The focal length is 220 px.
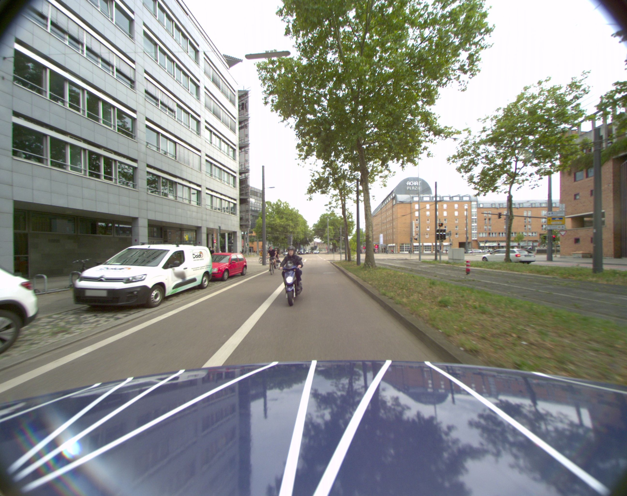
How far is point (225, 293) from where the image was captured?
8872 mm

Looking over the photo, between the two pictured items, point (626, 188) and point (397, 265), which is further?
point (626, 188)

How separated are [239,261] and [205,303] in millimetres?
5872

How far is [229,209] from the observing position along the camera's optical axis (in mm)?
25172

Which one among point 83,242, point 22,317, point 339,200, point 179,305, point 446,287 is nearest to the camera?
point 22,317

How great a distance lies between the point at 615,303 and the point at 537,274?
290 inches

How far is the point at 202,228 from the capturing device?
811 inches

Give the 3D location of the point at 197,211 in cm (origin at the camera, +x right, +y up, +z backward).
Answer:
(-1061, 351, -1995)

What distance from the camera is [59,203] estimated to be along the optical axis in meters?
10.9

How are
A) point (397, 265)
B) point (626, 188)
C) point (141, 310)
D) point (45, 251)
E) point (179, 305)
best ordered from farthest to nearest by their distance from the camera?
1. point (626, 188)
2. point (397, 265)
3. point (45, 251)
4. point (179, 305)
5. point (141, 310)

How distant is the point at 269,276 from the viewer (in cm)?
1392

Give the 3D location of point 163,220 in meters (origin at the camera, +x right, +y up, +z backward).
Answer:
(-11.37, 2.20, -16.55)

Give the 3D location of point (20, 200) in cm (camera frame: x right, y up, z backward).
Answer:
(-1286, 219, -962)

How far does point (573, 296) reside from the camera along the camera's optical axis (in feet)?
23.4

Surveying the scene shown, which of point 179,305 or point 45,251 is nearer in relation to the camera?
point 179,305

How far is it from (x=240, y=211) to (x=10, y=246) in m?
20.1

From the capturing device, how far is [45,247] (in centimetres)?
1214

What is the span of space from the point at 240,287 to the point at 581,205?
159 feet

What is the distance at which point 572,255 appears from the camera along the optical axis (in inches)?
1269

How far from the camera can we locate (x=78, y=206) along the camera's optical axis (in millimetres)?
11587

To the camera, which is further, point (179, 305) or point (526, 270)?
point (526, 270)

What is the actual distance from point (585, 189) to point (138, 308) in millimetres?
51499

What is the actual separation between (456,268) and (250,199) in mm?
23347
